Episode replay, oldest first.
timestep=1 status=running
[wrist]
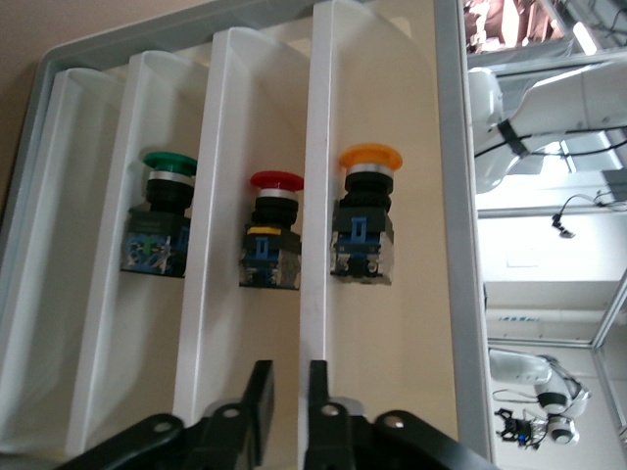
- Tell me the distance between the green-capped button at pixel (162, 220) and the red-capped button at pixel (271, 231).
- 2.7 inches
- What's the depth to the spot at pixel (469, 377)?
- 5.5 inches
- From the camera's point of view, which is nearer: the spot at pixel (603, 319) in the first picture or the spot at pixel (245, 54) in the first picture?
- The spot at pixel (245, 54) in the first picture
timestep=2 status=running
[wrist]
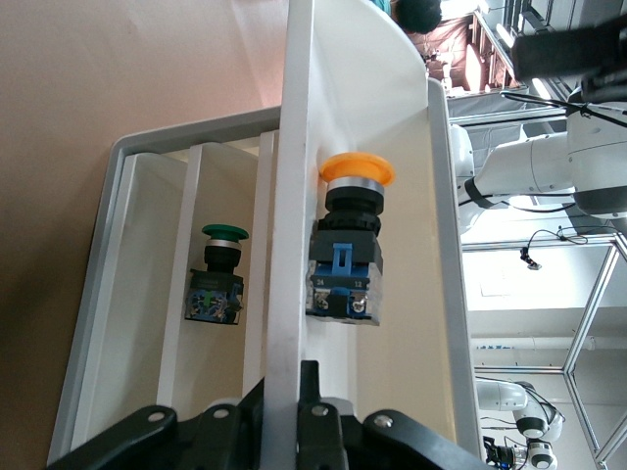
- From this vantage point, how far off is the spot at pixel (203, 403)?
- 11.6 inches
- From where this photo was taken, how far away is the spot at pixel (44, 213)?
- 10.9 inches
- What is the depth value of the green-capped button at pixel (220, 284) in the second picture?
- 11.7 inches
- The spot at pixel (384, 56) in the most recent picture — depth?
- 9.1 inches
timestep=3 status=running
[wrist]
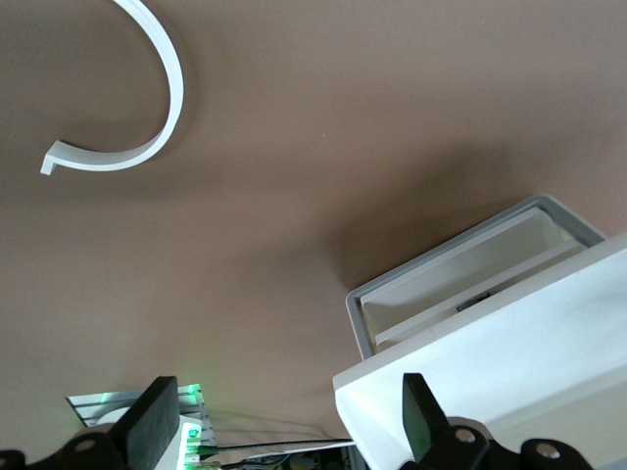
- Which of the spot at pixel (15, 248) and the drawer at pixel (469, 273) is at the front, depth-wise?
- The spot at pixel (15, 248)
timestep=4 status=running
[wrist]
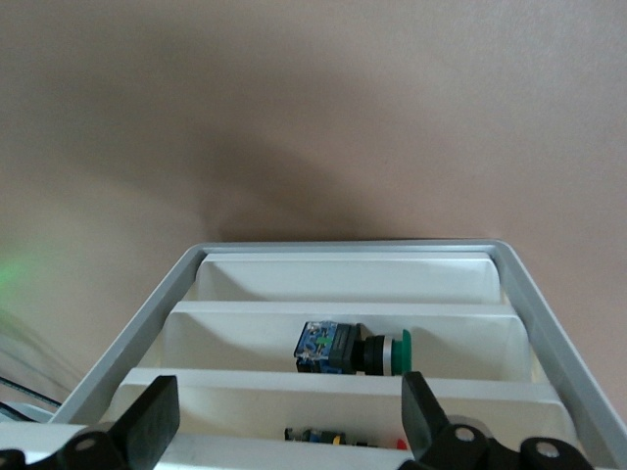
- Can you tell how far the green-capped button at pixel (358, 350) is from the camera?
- 10.3 inches
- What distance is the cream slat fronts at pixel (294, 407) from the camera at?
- 9.0 inches
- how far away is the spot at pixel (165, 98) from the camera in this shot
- 11.9 inches
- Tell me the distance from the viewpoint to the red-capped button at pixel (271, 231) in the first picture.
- 9.3 inches
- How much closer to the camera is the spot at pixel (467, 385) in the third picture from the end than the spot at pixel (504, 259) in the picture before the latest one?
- 10.4 inches
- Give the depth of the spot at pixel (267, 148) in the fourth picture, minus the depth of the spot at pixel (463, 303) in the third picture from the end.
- 3.5 inches
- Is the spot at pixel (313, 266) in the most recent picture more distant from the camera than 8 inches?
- Yes
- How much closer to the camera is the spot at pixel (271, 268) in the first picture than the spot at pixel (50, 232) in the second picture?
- 1.7 inches
